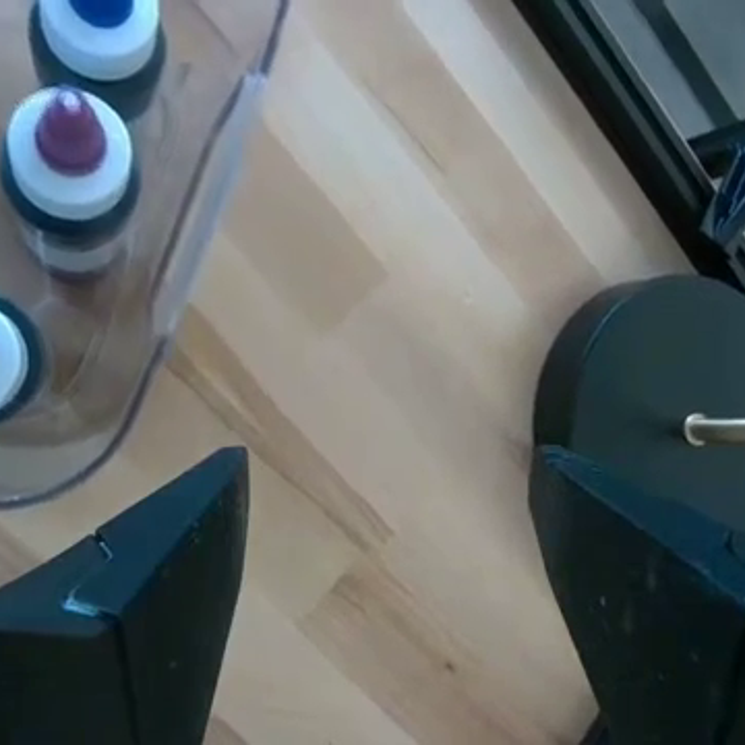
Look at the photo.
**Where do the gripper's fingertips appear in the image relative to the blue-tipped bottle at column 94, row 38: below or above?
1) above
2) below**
2

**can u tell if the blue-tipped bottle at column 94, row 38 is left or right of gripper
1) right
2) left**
2

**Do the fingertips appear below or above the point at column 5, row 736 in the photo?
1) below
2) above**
2

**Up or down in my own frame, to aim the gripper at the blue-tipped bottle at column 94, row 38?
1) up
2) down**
1

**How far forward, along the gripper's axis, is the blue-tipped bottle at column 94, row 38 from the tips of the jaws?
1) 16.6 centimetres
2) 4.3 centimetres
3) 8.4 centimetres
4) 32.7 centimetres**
3

